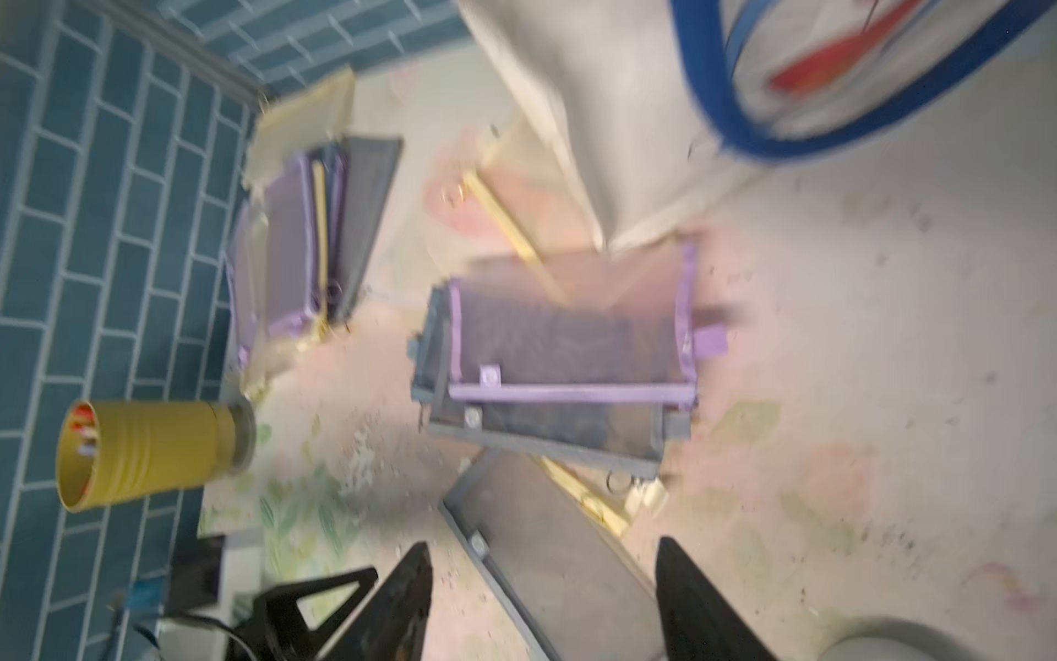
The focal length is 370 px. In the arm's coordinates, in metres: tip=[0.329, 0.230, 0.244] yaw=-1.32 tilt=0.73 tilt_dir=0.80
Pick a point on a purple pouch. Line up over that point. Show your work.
Purple pouch: pixel (571, 343)
Going straight down, the gripper lands at: (653, 450)
Gap right in the picture ≈ -0.073 m
Gap up in the picture ≈ 0.085 m
Picture right, in the arm's axes = (cos(yaw), sin(yaw)) = (cos(-1.32), sin(-1.32)) = (0.248, -0.969)
Picture up, in the arm's axes = (-sin(yaw), cos(yaw)) = (0.969, 0.248)
Move = gap right × picture right + gap up × picture up = -0.073 × (0.248, -0.969) + 0.085 × (0.969, 0.248) = (0.064, 0.092) m
Goal = tip + move = (0.329, 0.230) + (0.064, 0.092) = (0.393, 0.322) m
Length of the move = √(0.064² + 0.092²) = 0.112 m
Already lined up (within 0.02 m)? 0.112 ≥ 0.02, so no
